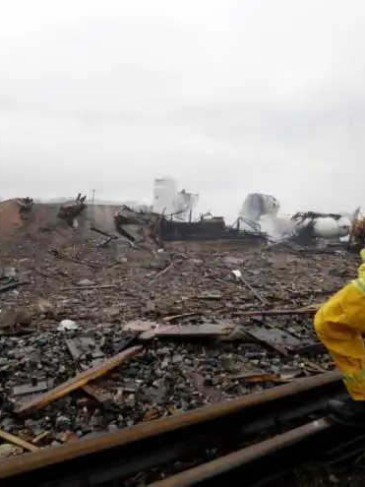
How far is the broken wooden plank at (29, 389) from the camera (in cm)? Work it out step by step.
Opposite edges: (11, 392), (53, 385)
Actual size ≈ 35.6 cm
Size in pixels = √((53 - 11)² + (392 - 385)²) = 43 px
Focal length ≈ 390 px
Distance from the camera = focal length · actual size / size in pixels = 390 · 35.6 / 43 = 322.9 cm
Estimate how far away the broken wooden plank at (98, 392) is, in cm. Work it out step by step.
Opposite edges: (83, 386), (109, 402)
Actual size ≈ 24.7 cm
Size in pixels = √((109 - 83)² + (402 - 386)²) = 31 px
Distance from the camera = focal length · actual size / size in pixels = 390 · 24.7 / 31 = 310.7 cm
